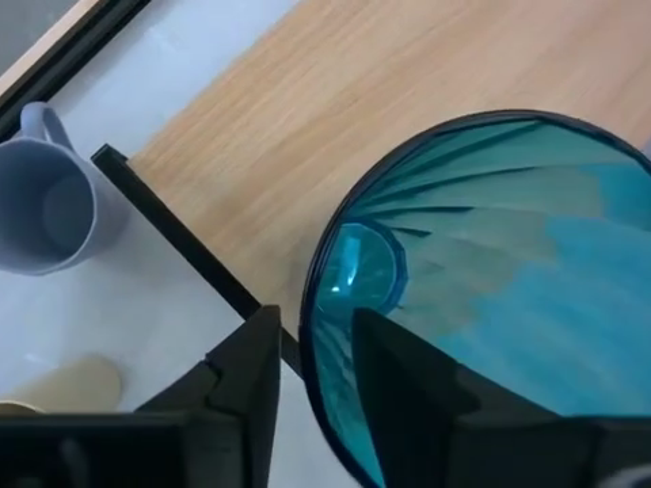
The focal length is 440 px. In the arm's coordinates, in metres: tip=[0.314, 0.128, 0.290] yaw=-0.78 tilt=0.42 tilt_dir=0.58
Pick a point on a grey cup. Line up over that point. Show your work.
Grey cup: pixel (30, 205)
Going straight down, the gripper lands at: (273, 295)
Gap right in the image ≈ -0.191 m
Gap up in the image ≈ 0.069 m
Image right, in the arm's axes = (cos(yaw), sin(yaw)) = (cos(-0.78), sin(-0.78)) = (0.711, -0.703)
Image up, in the arm's axes = (-sin(yaw), cos(yaw)) = (0.703, 0.711)
Move = gap right × image right + gap up × image up = -0.191 × (0.711, -0.703) + 0.069 × (0.703, 0.711) = (-0.087, 0.183) m
Target = tip + move = (0.314, 0.128) + (-0.087, 0.183) = (0.227, 0.311) m
Length of the move = √((-0.087)² + 0.183²) = 0.203 m
Already lined up (within 0.02 m)? 0.203 ≥ 0.02, so no
